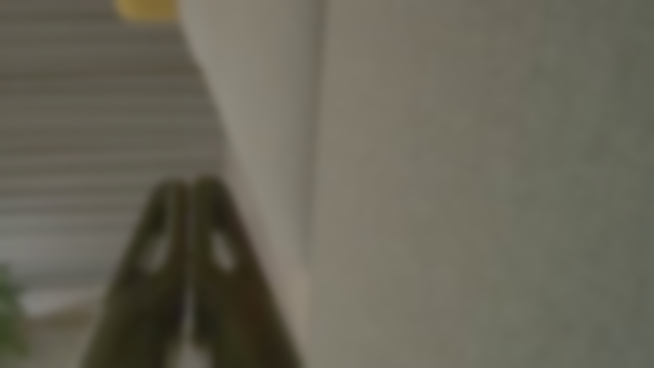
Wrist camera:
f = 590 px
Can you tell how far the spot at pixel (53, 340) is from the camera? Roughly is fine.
140 inches
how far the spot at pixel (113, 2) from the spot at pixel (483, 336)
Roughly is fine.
143 inches
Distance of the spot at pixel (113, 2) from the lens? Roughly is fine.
133 inches
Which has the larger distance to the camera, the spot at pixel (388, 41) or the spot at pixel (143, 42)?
the spot at pixel (143, 42)
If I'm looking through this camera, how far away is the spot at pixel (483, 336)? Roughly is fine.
9 inches
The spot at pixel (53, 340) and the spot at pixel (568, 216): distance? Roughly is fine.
156 inches
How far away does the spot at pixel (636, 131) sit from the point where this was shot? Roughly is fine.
6 inches
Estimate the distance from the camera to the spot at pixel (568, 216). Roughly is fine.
7 inches
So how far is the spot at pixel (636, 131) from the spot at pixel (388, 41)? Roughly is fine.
6 inches
